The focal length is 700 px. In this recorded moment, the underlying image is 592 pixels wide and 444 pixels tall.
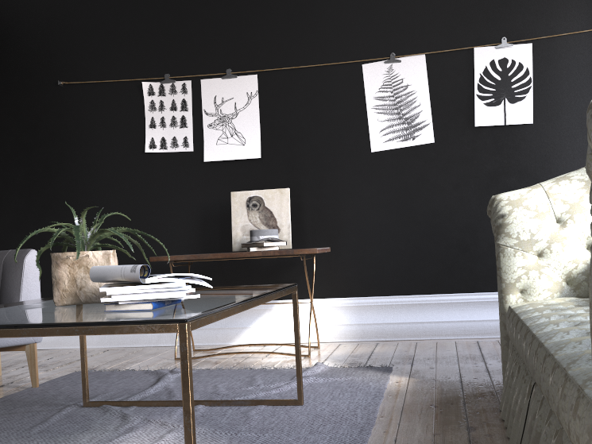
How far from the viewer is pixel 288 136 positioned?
17.7 ft

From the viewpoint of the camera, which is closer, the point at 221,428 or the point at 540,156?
the point at 221,428

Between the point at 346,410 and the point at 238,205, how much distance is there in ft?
7.81

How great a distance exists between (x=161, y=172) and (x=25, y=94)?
136 centimetres

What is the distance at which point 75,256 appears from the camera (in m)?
2.52

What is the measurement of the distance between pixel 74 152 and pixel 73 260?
364cm

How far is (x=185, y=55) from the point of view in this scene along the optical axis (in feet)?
18.3

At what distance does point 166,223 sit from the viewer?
5575mm

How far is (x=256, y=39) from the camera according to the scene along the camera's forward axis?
546 cm

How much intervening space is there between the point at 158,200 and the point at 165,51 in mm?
1177

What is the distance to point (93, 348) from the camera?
5.63 metres

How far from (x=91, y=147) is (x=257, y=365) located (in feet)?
8.04

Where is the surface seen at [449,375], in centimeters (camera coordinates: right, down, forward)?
(82, 82, 375)

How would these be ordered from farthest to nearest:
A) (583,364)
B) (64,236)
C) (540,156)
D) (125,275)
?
(540,156), (64,236), (125,275), (583,364)

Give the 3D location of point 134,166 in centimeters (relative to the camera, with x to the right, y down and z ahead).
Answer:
(-128, -44, 564)

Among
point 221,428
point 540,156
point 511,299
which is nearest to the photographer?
point 221,428

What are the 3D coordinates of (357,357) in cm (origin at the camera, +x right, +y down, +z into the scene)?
(39, 87, 448)

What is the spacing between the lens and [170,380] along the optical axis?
3.94m

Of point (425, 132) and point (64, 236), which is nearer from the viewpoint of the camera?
point (64, 236)

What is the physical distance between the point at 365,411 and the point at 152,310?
126cm

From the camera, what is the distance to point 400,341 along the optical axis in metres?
5.13

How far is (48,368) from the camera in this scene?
4.69 m
